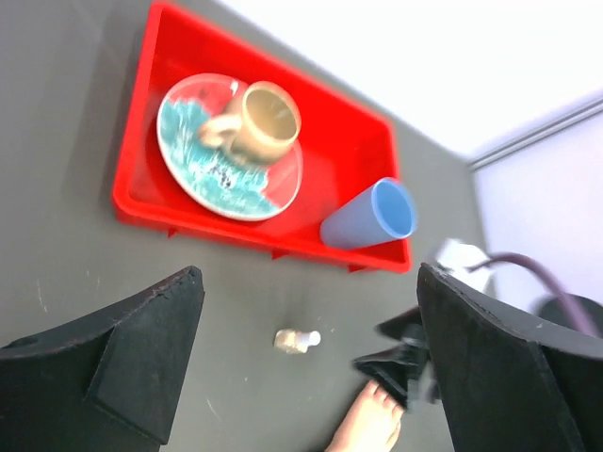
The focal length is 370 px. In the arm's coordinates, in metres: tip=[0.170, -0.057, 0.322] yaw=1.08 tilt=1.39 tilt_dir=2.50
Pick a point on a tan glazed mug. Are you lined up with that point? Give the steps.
Tan glazed mug: at (258, 141)
Where the gripper would land if it went straight down: (123, 354)
Offset right in the picture ≈ 0.081 m
Offset up in the picture ≈ 0.247 m
Picture right, in the arm's axes = (cos(yaw), sin(yaw)) = (cos(1.08), sin(1.08)) = (0.471, 0.882)
Picture up, in the arm's axes = (-sin(yaw), cos(yaw)) = (-0.882, 0.471)
Move = offset right · picture right + offset up · picture up = 0.081 · (0.471, 0.882) + 0.247 · (-0.882, 0.471) = (-0.180, 0.188) m
Target = tip + move = (0.170, -0.057) + (-0.180, 0.188) = (-0.010, 0.131) m
Distance to move = √((-0.180)² + 0.188²) = 0.260 m
Lined up (within 0.02 m)? 0.260 ≥ 0.02, so no
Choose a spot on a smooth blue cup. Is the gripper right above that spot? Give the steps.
Smooth blue cup: at (369, 220)
Where the gripper would land if it went straight down: (123, 354)
Offset right in the picture ≈ 0.247 m
Offset up in the picture ≈ 0.181 m
Picture right, in the arm's axes = (cos(yaw), sin(yaw)) = (cos(1.08), sin(1.08)) = (0.471, 0.882)
Picture up, in the arm's axes = (-sin(yaw), cos(yaw)) = (-0.882, 0.471)
Move = offset right · picture right + offset up · picture up = 0.247 · (0.471, 0.882) + 0.181 · (-0.882, 0.471) = (-0.043, 0.303) m
Target = tip + move = (0.170, -0.057) + (-0.043, 0.303) = (0.127, 0.246) m
Distance to move = √((-0.043)² + 0.303²) = 0.306 m
Lined up (within 0.02 m)? 0.306 ≥ 0.02, so no
